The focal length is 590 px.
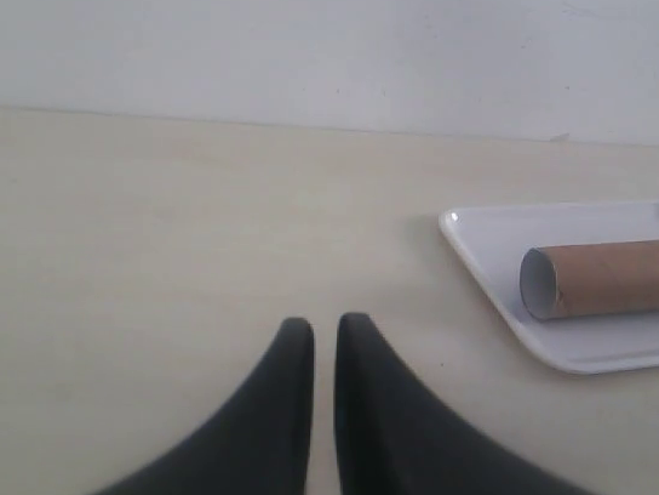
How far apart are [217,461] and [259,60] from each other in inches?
23.59

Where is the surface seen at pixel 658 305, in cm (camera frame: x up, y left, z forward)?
(-3.8, -22.1, 40.8)

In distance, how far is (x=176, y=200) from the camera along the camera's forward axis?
0.509 meters

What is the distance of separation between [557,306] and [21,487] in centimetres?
32.2

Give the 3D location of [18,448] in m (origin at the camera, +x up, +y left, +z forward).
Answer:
(-0.099, 0.154, 0.302)

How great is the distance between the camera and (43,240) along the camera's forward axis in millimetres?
444

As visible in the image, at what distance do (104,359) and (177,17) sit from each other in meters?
0.378

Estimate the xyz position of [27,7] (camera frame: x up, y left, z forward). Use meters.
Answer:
(0.232, 0.293, 0.575)

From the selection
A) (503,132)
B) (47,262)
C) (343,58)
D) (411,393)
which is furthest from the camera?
(503,132)

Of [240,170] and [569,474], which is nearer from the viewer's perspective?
[569,474]

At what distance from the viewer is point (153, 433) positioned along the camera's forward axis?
31.7 cm

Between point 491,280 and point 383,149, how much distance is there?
23.7 cm

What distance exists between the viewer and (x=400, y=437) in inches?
2.91

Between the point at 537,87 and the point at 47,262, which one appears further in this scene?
the point at 537,87

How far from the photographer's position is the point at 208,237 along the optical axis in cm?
47.0

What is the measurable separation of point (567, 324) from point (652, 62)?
1.304ft

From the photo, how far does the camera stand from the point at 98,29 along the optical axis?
59.2cm

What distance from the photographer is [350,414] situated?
3.90 inches

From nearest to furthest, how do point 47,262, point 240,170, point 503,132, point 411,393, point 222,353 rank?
point 411,393, point 222,353, point 47,262, point 240,170, point 503,132

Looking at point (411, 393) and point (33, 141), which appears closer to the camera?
point (411, 393)

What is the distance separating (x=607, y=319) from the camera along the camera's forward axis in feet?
1.406

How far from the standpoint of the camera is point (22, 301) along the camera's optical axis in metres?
0.389

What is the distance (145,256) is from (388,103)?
1.119ft
